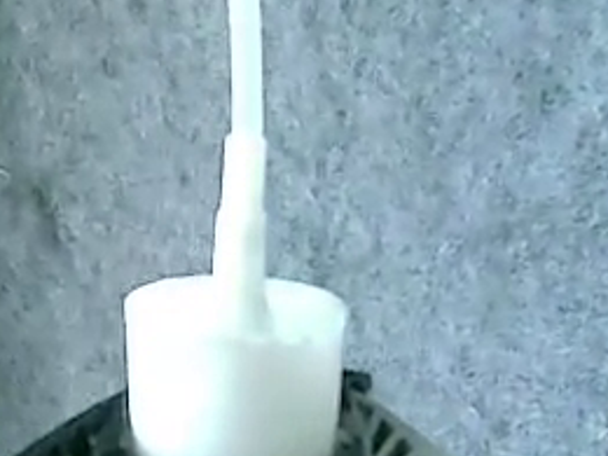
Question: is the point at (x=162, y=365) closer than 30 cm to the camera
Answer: Yes

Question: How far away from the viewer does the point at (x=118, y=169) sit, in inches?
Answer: The point at (x=118, y=169) sits about 14.1 in away.

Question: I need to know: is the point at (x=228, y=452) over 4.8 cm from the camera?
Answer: Yes

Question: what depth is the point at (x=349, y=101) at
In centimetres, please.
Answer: About 30.7 cm from the camera.

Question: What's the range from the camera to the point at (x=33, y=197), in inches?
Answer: Estimated at 15.0 in.

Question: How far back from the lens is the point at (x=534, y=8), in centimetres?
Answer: The point at (x=534, y=8) sits about 27.4 cm away.

